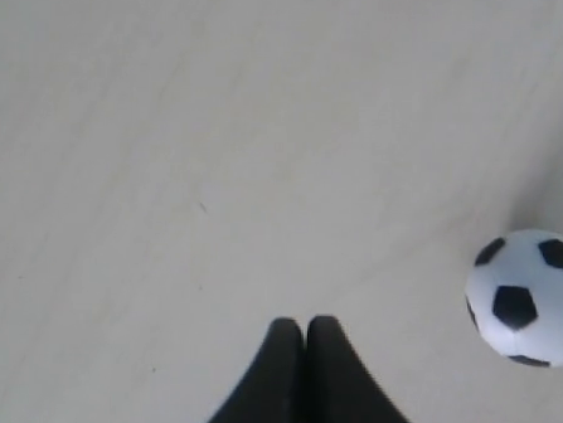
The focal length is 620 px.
please estimate depth for pixel x=112, y=418
Use cm. Answer in JSON.
Answer: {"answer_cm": 20.7}
Estimate depth: pixel x=85, y=131. Use cm. Answer in JSON.
Answer: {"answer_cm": 18.9}
What's the camera depth reading for pixel x=20, y=382 (cm)? Answer in JSON.
Answer: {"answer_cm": 20.8}
How far from pixel x=510, y=339 is pixel x=20, y=382 (cm)? Answer in JSON.
Answer: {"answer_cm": 15.3}
I'd like the distance from the camera to pixel x=265, y=126. Use cm. Answer in JSON.
Answer: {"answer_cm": 18.3}
Find the distance between pixel x=67, y=74 and the camera. Use cm. Answer in JSON.
Answer: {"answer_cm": 18.6}
Check whether the distance from the camera to pixel x=556, y=118 exceeds 20 centimeters. Answer in JSON.
Answer: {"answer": false}
Give the depth of pixel x=510, y=339 relative to the camera. Use cm. Answer in JSON.
Answer: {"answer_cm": 15.4}
